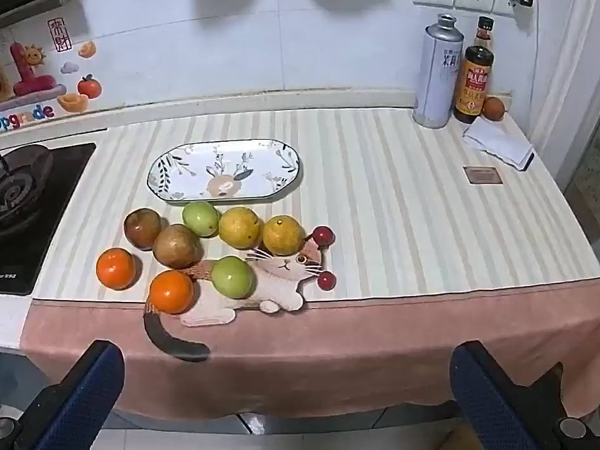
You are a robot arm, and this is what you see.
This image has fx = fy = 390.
depth at the orange near (170,293):
519 millimetres
length (the oval floral plate):
286 millimetres
